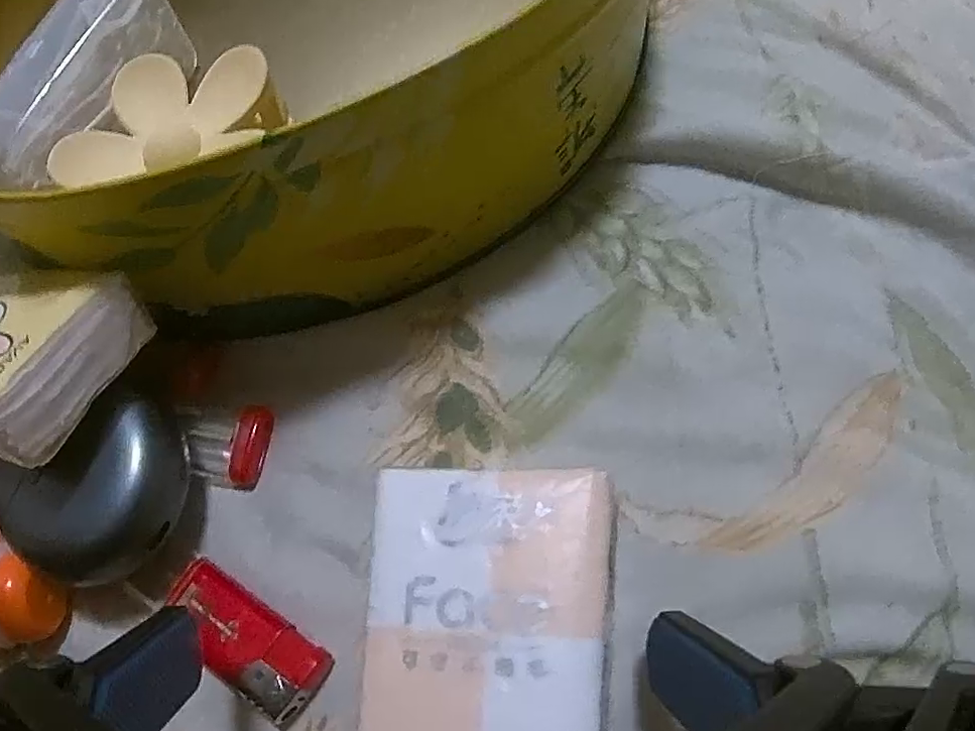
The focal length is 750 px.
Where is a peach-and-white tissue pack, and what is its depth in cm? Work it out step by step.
Position in the image: (490, 633)
Opposite edges: (366, 625), (606, 643)
Apparent size = √((606 − 366)² + (643 − 625)²) = 241 px
Real size ≈ 5.0 cm
Distance from the camera = focal length × real size ÷ apparent size = 750 × 5.0 ÷ 241 = 15.6 cm
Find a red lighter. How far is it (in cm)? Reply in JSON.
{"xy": [248, 643], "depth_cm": 18.2}
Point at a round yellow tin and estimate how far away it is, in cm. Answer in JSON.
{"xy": [399, 220], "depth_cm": 18.0}
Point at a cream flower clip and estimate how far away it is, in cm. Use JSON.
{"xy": [167, 119], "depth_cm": 20.4}
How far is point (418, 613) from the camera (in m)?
0.153
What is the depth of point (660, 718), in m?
0.164
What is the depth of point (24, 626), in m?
0.188
